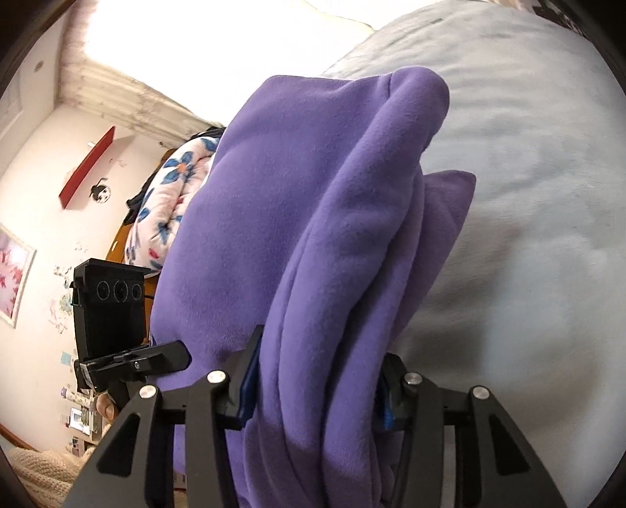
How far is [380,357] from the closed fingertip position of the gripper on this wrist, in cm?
5.5

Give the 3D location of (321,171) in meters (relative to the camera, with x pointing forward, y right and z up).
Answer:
(0.120, 0.003, 0.052)

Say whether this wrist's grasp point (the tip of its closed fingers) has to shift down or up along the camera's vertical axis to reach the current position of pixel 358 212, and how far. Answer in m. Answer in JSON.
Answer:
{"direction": "up", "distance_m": 0.057}

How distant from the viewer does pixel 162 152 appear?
57.35 inches

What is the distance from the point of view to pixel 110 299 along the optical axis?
0.14m

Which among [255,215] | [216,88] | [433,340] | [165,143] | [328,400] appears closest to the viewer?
[328,400]

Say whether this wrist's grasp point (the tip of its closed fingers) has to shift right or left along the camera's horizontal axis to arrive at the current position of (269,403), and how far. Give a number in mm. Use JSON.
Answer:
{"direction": "left", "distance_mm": 19}

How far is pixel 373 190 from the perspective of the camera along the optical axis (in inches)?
3.28

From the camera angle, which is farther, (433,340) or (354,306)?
(433,340)

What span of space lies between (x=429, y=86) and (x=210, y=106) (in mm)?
1539

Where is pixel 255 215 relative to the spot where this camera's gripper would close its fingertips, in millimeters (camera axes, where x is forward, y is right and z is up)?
(0, -34, 67)

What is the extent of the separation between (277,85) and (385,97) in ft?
0.29

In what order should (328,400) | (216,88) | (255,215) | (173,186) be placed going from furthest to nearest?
(216,88), (173,186), (255,215), (328,400)

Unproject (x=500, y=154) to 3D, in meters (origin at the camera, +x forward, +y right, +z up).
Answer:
(0.164, 0.185, 0.115)

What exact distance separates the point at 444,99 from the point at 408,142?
0.142 ft

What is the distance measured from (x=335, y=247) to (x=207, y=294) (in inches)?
3.42

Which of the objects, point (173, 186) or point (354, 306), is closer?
point (354, 306)

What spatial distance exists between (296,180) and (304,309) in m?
0.08

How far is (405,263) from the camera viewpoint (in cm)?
8.6

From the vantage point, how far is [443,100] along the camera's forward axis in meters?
0.08

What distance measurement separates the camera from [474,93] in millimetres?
212

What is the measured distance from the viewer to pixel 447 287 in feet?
0.58

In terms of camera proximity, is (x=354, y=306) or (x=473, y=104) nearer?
(x=354, y=306)

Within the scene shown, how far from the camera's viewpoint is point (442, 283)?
18.2 cm

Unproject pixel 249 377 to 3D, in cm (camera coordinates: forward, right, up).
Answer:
(8.4, -2.5, -4.3)

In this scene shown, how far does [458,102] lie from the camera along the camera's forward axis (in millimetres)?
230

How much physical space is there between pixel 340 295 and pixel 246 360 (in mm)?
49
